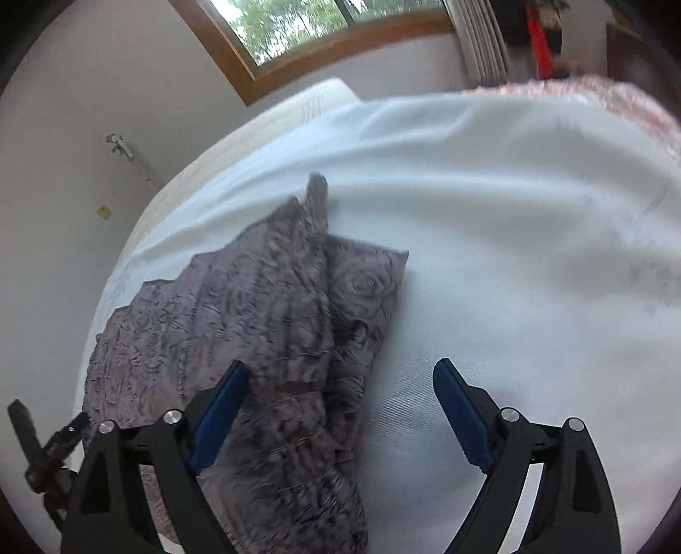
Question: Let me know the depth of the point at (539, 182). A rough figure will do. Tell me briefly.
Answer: About 0.12m from the camera.

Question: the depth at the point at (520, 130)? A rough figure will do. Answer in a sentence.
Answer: The depth is 0.14m.

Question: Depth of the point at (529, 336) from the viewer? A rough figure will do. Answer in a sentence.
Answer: I'd estimate 0.10m.

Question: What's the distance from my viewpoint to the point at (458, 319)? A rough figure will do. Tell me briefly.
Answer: Around 0.13m.

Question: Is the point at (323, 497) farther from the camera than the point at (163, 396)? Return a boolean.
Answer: false

